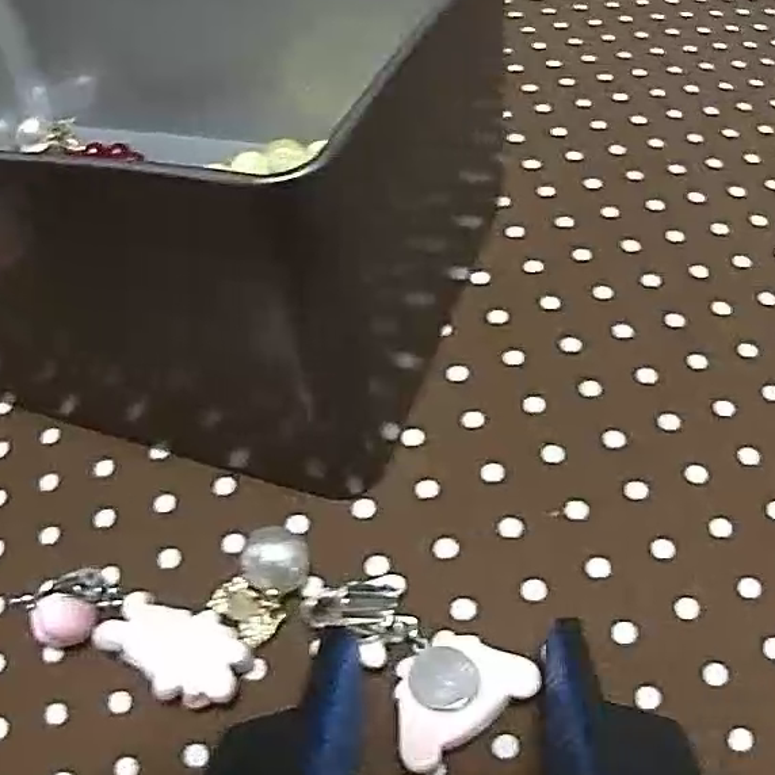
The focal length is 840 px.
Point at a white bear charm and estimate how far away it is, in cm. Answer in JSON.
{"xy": [455, 688], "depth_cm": 12.2}
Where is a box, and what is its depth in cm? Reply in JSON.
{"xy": [199, 309], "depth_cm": 11.5}
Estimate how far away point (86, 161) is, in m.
0.097
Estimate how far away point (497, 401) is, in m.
0.160
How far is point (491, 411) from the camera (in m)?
0.159
